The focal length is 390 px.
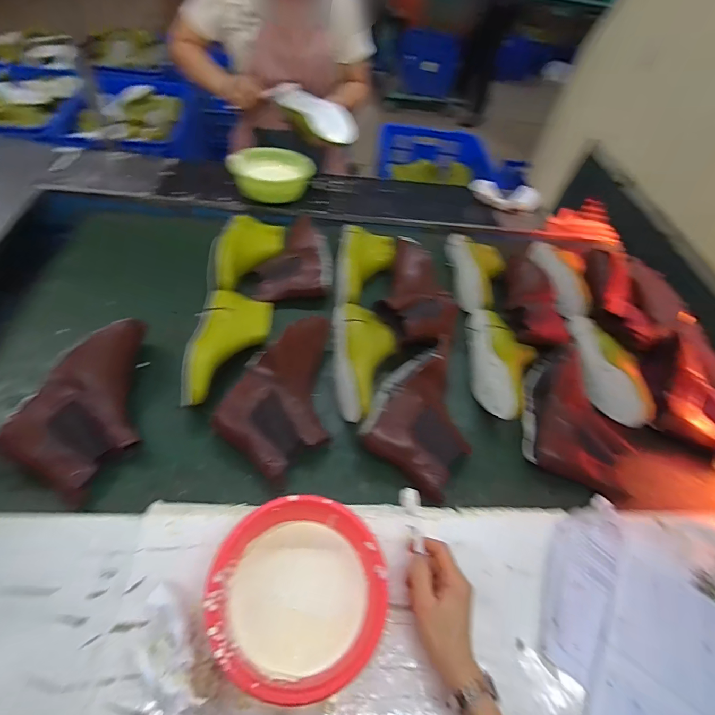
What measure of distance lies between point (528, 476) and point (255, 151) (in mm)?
954

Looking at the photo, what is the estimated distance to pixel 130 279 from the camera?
1.073 m

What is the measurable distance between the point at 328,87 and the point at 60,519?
1235 millimetres

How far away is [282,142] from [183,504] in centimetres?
107.9

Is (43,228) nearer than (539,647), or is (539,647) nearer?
(539,647)

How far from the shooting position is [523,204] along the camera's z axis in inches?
43.81

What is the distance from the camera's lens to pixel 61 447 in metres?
0.560

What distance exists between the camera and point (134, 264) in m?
1.072

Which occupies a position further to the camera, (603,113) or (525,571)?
(603,113)

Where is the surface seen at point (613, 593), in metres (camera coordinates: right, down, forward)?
(0.342, 0.315, 0.524)

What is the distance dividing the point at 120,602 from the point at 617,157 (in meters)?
1.206

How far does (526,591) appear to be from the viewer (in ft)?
1.693

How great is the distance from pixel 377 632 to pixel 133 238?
106.3cm

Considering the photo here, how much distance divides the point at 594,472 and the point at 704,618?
0.704ft

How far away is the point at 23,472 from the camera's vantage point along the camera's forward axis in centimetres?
54.7

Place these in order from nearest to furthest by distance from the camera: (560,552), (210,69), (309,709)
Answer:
(309,709) → (560,552) → (210,69)

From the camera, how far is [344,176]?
45.55 inches

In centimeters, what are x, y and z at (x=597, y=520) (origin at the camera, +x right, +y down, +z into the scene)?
(35.3, 24.0, 57.7)

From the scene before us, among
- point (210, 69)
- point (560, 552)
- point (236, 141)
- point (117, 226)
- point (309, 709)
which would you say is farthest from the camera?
point (236, 141)

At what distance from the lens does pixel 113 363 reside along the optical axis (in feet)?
2.110

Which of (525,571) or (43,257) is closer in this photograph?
(525,571)

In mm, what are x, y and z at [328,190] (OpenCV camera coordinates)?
(-79, -456, 1073)

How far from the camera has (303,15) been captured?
3.358 feet
